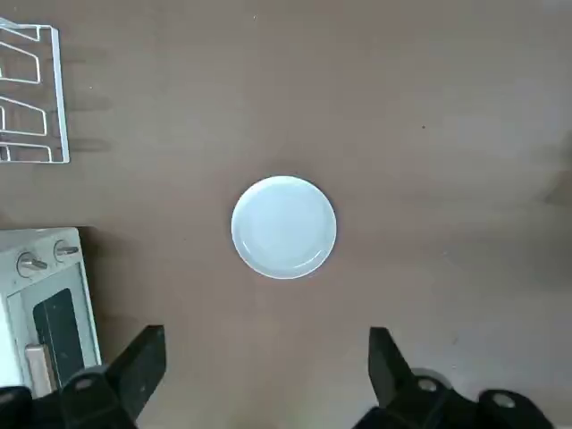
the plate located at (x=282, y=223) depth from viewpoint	621 millimeters.
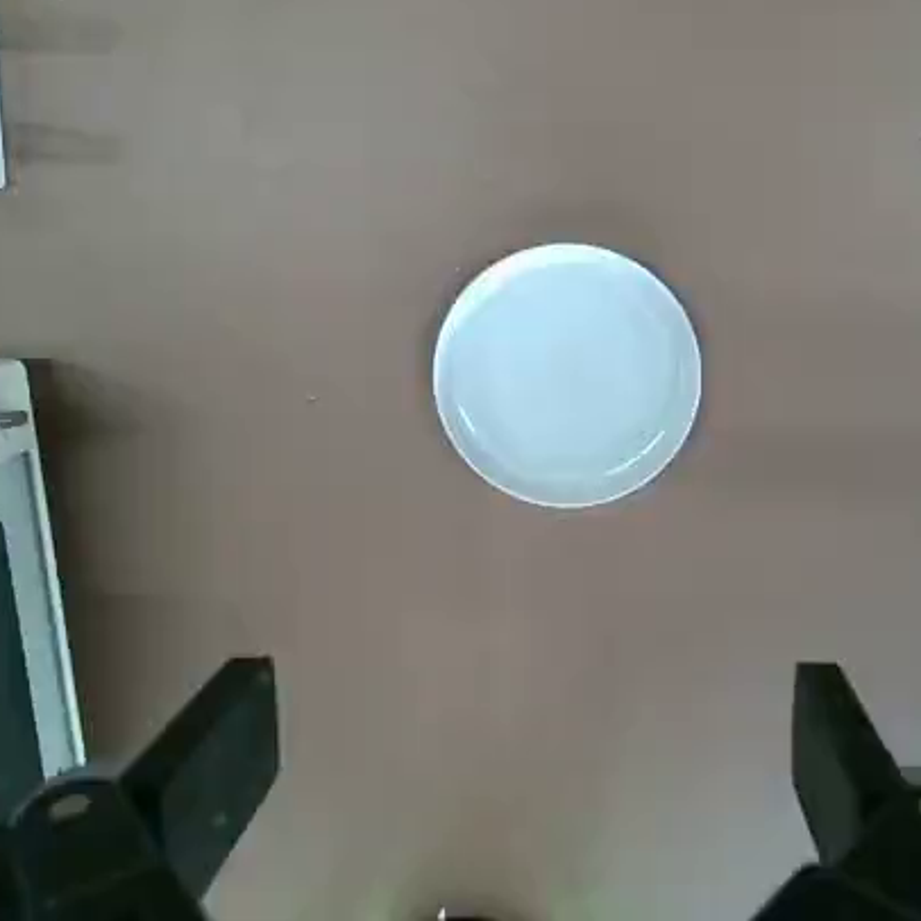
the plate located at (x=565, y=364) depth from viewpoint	618 millimeters.
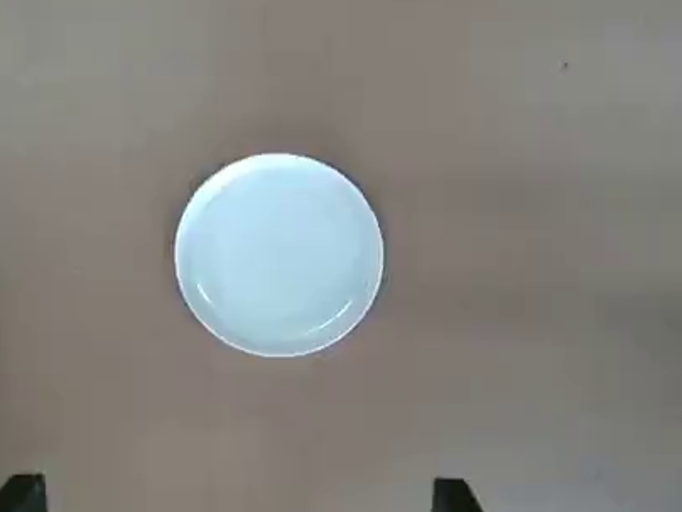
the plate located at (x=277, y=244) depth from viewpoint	592 millimeters.
